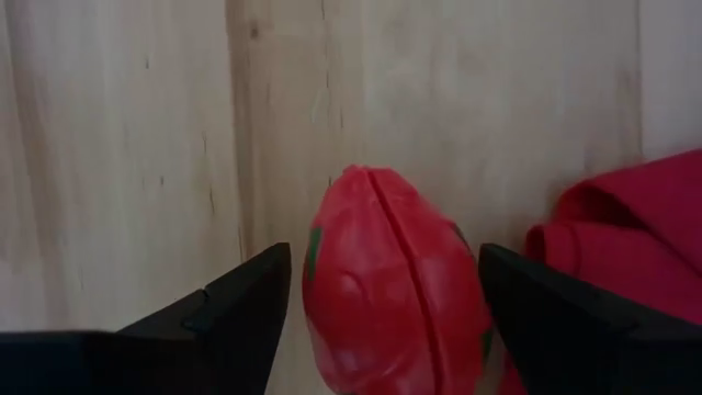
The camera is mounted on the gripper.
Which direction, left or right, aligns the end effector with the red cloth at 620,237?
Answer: Right.
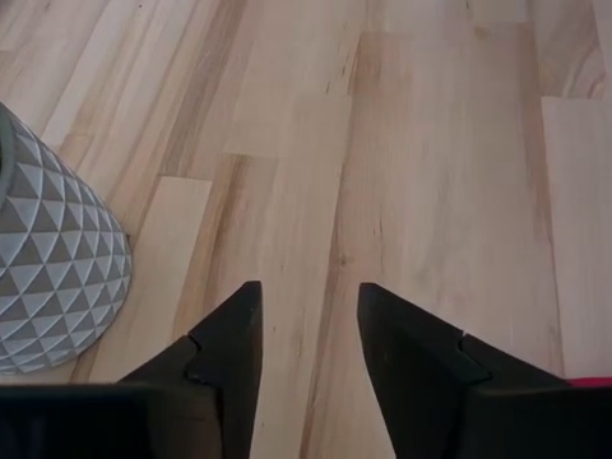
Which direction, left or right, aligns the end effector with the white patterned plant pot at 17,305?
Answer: Left.
